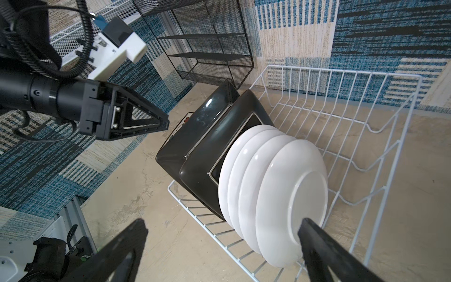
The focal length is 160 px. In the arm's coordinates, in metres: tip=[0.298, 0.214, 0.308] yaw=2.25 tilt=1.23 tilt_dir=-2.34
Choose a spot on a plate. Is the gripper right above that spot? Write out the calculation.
Plate: at (292, 199)
Going straight down, the gripper lands at: (272, 273)
Error right in the picture: about 0.057 m
Error up in the picture: about 0.064 m
Picture right, in the arm's axes = (cos(yaw), sin(yaw)) = (cos(2.25), sin(2.25)) = (-0.628, 0.778)
Picture up, in the arm's axes = (-sin(yaw), cos(yaw)) = (-0.778, -0.628)
Move = error right * picture right + error up * picture up = 0.057 * (-0.628, 0.778) + 0.064 * (-0.778, -0.628) = (-0.086, 0.004) m
Goal = tip + move = (0.298, 0.214) + (-0.086, 0.004) = (0.212, 0.218) m
Length of the move = sqrt((-0.086)^2 + 0.004^2) = 0.086 m
Lined up (within 0.02 m)? 0.086 >= 0.02, so no
